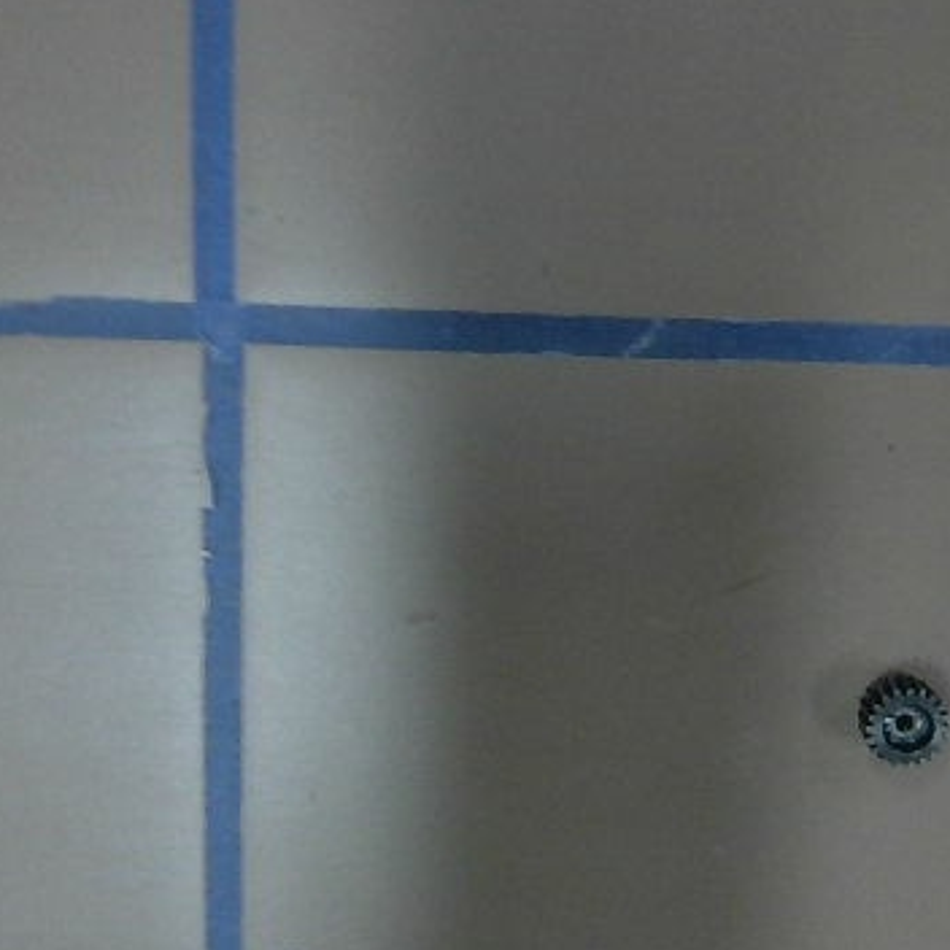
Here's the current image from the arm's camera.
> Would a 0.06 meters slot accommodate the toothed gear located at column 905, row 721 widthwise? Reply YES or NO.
YES
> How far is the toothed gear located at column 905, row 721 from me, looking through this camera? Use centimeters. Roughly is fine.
32 centimeters
